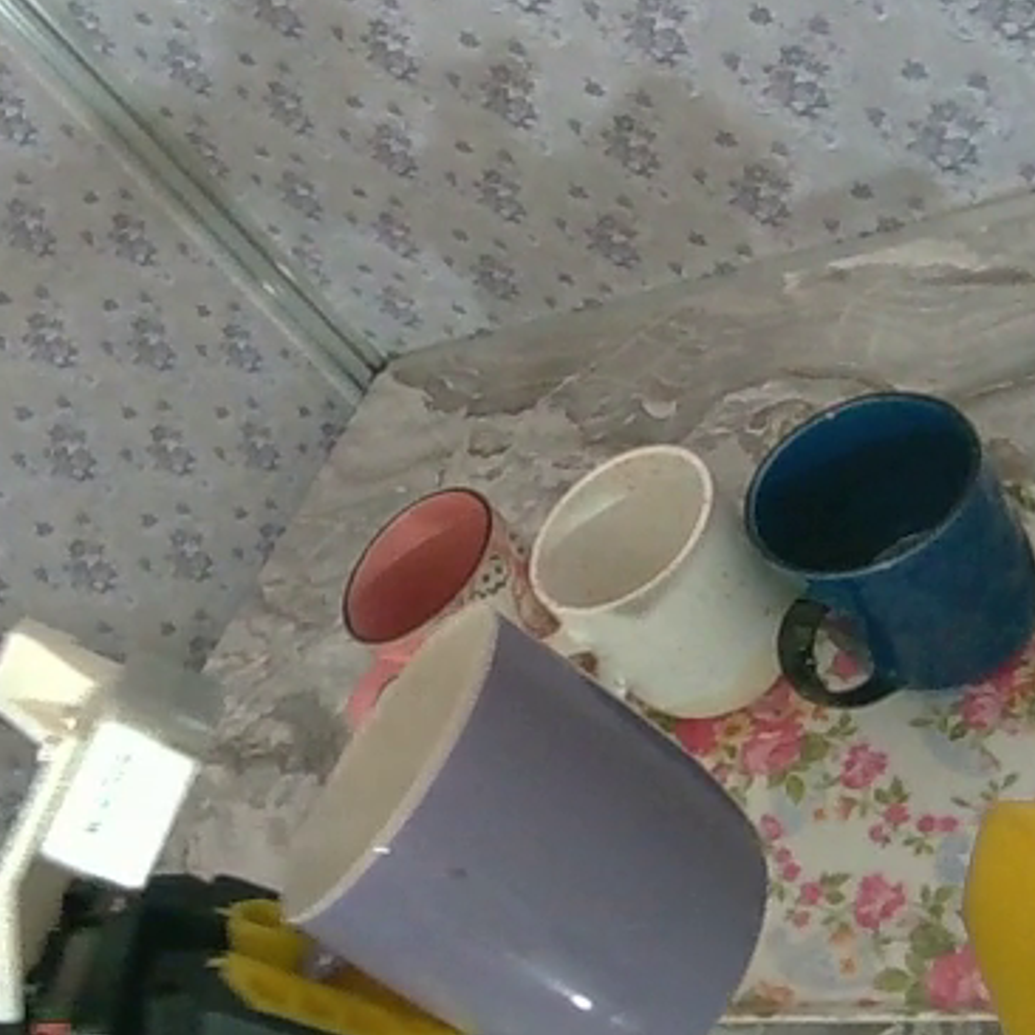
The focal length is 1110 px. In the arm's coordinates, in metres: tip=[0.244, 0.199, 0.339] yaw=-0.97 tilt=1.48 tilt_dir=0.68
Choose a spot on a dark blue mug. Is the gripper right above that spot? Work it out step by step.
Dark blue mug: pixel (878, 504)
Spot straight below the gripper: below the image
Error right in the image ≈ 0.035 m
Error up in the image ≈ 0.309 m
Image right, in the arm's axes = (cos(yaw), sin(yaw)) = (cos(-0.97), sin(-0.97)) = (0.565, -0.825)
Image up, in the arm's axes = (-sin(yaw), cos(yaw)) = (0.825, 0.565)
Move = error right × image right + error up × image up = 0.035 × (0.565, -0.825) + 0.309 × (0.825, 0.565) = (0.275, 0.146) m
Target = tip + move = (0.244, 0.199) + (0.275, 0.146) = (0.519, 0.345) m
Length of the move = √(0.275² + 0.146²) = 0.311 m
Lined up (within 0.02 m)? 0.311 ≥ 0.02, so no
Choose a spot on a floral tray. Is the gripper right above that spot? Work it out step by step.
Floral tray: pixel (866, 798)
Spot straight below the gripper: below the image
Error right in the image ≈ -0.026 m
Error up in the image ≈ 0.220 m
Image right, in the arm's axes = (cos(yaw), sin(yaw)) = (cos(-0.97), sin(-0.97)) = (0.565, -0.825)
Image up, in the arm's axes = (-sin(yaw), cos(yaw)) = (0.825, 0.565)
Move = error right × image right + error up × image up = -0.026 × (0.565, -0.825) + 0.220 × (0.825, 0.565) = (0.167, 0.146) m
Target = tip + move = (0.244, 0.199) + (0.167, 0.146) = (0.411, 0.345) m
Length of the move = √(0.167² + 0.146²) = 0.222 m
Lined up (within 0.02 m)? 0.222 ≥ 0.02, so no
